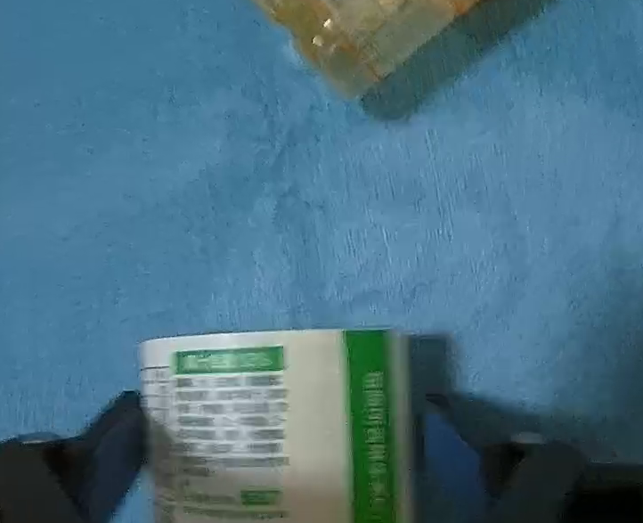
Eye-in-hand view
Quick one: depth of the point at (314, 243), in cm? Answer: I'd say 18.9 centimeters.
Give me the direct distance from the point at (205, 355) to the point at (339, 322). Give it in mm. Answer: Approximately 64 millimeters.
